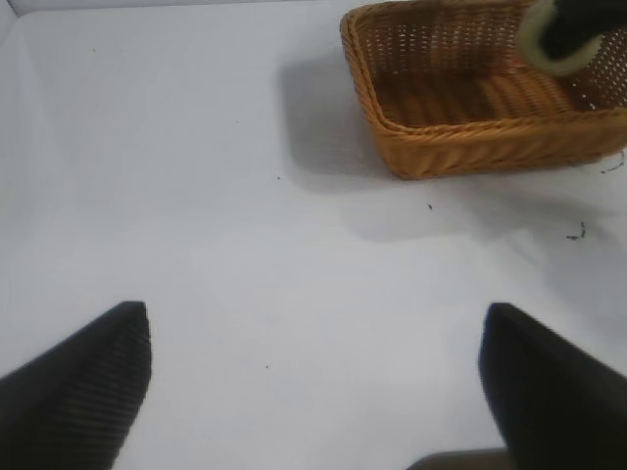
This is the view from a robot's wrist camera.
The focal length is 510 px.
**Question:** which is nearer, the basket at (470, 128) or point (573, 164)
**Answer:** the basket at (470, 128)

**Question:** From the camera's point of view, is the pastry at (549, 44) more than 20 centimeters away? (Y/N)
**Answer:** Y

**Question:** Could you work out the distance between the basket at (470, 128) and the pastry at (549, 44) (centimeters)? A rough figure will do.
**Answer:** 9 centimeters

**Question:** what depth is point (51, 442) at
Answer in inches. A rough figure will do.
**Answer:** 3 inches

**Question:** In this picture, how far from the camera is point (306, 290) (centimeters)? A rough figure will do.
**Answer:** 37 centimeters

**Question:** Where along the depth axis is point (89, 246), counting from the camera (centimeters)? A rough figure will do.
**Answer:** 40 centimeters

